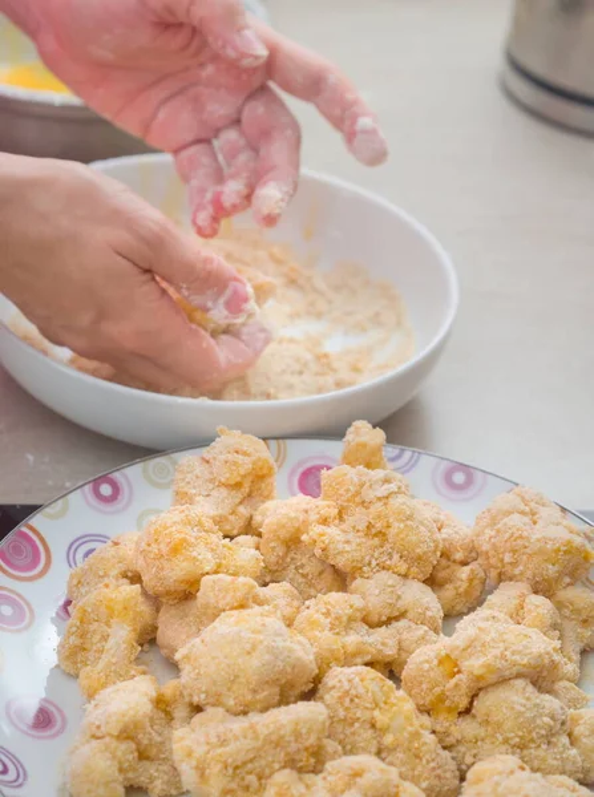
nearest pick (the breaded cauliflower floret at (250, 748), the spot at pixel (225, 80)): the breaded cauliflower floret at (250, 748)
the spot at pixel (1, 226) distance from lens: 61.5 cm
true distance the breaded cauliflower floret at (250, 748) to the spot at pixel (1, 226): 24.2 cm
